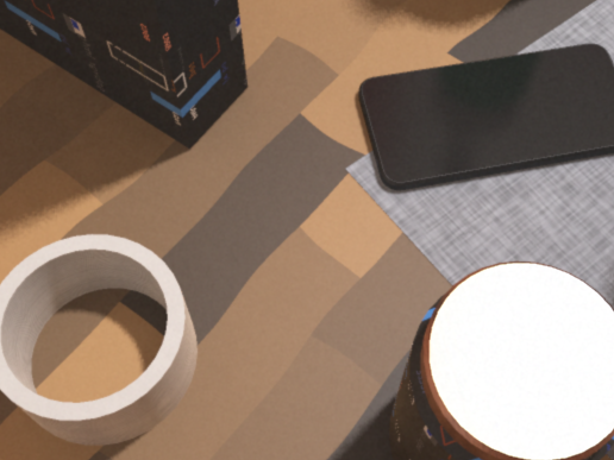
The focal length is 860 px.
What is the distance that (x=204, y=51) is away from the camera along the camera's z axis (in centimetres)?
45.6

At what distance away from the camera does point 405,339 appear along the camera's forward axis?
1.479ft

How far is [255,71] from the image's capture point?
530mm

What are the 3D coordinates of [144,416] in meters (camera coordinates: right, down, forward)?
(-0.077, 0.088, 0.412)

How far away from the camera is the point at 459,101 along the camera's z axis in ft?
1.669

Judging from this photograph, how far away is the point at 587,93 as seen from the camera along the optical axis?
0.511 metres

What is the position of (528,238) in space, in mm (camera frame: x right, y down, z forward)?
(125, 5, 476)

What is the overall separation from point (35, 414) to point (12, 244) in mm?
123

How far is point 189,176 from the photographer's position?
0.497m

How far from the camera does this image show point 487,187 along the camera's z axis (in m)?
0.492

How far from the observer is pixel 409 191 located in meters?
0.490

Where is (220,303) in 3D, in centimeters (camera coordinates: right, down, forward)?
(-4.6, 3.9, 46.1)

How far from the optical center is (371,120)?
50.3cm
